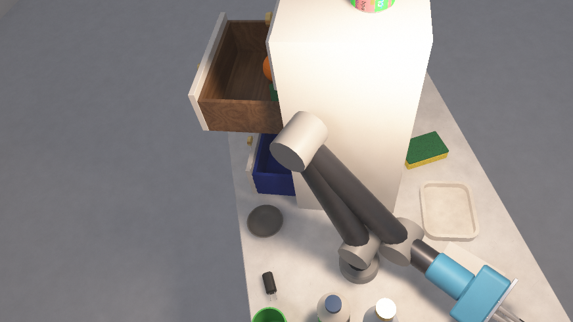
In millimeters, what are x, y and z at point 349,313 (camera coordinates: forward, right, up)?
(740, 116, -281)

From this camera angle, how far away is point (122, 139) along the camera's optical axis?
2.372 meters

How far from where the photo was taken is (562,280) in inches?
65.25

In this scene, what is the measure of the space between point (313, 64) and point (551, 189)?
1796mm

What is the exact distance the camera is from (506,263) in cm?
85.1

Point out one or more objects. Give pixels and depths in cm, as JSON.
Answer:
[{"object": "tray", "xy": [448, 211], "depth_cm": 93.0}, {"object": "bowl", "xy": [265, 221], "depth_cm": 96.6}, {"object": "sponge", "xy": [425, 150], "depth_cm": 100.1}, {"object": "plug", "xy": [269, 284], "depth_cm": 86.0}]

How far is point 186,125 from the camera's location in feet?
7.808

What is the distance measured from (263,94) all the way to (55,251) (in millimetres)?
1686

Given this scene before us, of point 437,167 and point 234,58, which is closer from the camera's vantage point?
point 234,58

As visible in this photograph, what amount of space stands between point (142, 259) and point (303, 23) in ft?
5.399

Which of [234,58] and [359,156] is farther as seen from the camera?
[234,58]

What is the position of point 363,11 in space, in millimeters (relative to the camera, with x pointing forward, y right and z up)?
(586, 112, 218)

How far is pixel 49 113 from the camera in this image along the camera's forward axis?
101.19 inches

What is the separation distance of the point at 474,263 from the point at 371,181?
270 millimetres

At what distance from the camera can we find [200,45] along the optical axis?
279.9 centimetres

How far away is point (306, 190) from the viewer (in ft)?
2.970

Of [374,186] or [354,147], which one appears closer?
[354,147]

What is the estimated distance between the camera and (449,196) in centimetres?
95.2
